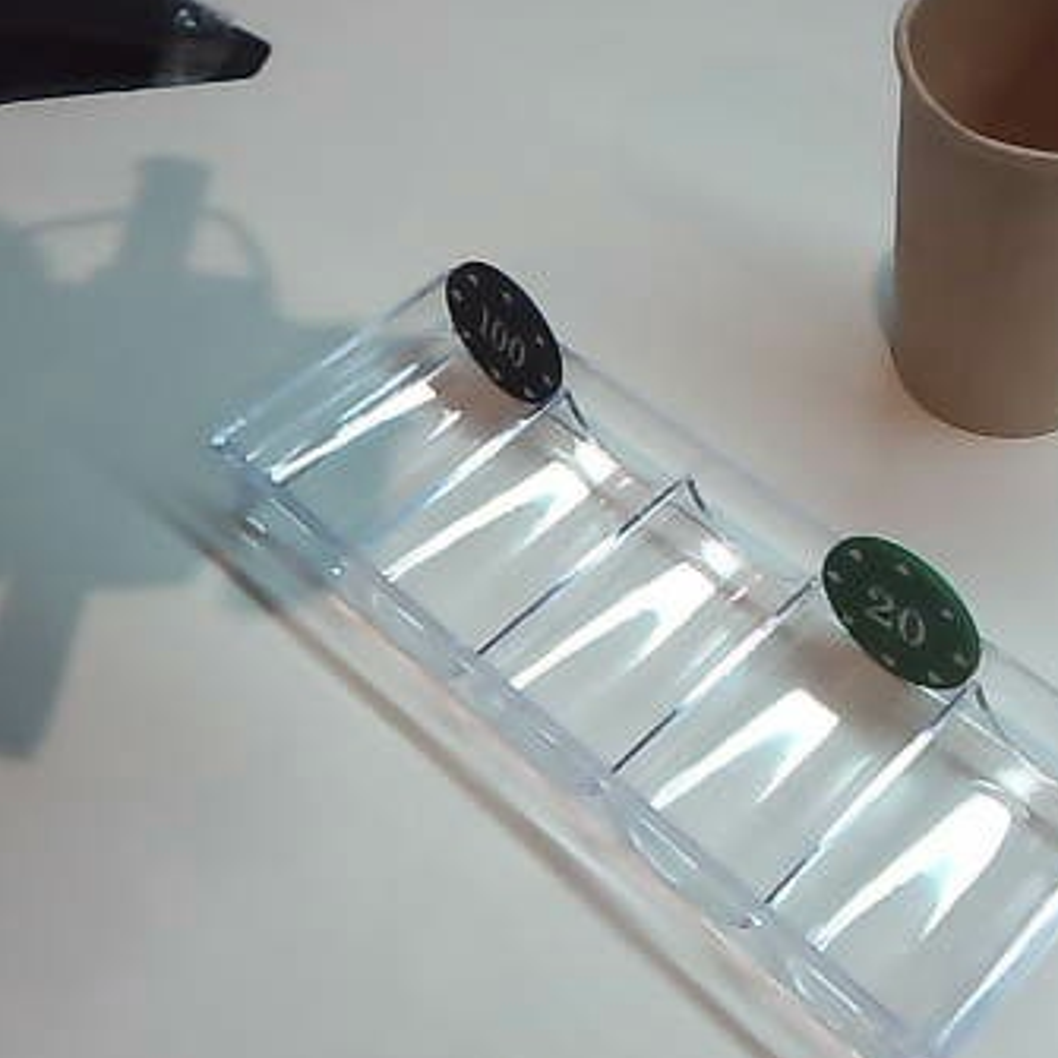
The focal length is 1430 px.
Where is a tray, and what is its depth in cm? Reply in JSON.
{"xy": [611, 604], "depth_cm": 32.7}
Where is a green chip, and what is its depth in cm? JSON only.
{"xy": [898, 611], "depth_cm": 29.6}
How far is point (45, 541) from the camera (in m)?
0.34
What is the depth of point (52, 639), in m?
0.33
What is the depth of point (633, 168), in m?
0.41
